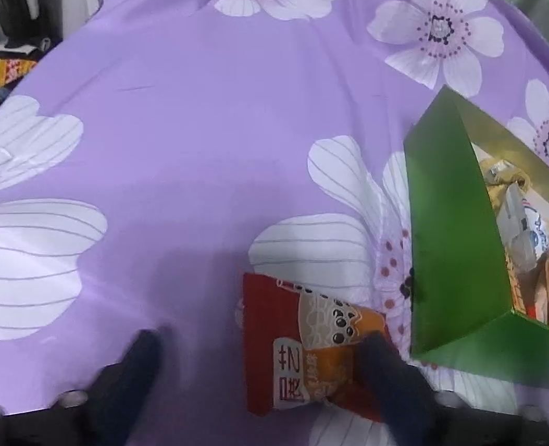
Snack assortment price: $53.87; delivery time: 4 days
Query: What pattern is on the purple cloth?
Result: Large white flowers
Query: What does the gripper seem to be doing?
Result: It seems to be picking up or putting down a small red and orange packet next to the green box.
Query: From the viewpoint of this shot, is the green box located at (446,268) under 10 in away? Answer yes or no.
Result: Yes
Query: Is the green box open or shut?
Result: The green box is open at the top, with things visible inside.
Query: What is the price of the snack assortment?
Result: $53.87
